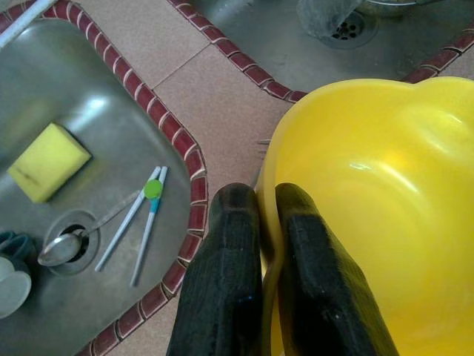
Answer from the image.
As the crow flies, the spoon at [63, 247] to the yellow sponge at [47, 160] is 119 millimeters.
In the real world, the longest dimension of the yellow sponge at [47, 160] is about 97 millimeters.
For the yellow sponge at [47, 160], the width is 68 millimeters.
